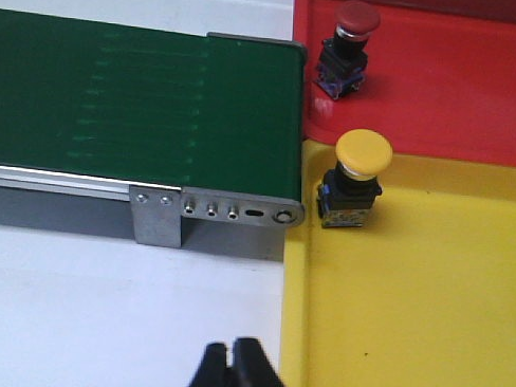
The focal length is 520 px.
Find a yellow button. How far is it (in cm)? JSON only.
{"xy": [363, 150], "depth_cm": 34.6}
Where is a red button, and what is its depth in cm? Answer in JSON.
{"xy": [357, 18], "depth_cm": 42.4}
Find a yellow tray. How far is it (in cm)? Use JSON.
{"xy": [426, 323], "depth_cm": 36.5}
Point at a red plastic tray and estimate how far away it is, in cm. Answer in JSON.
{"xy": [463, 88], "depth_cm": 49.8}
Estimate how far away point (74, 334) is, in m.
0.345
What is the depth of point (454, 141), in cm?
45.9
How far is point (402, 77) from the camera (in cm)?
50.0
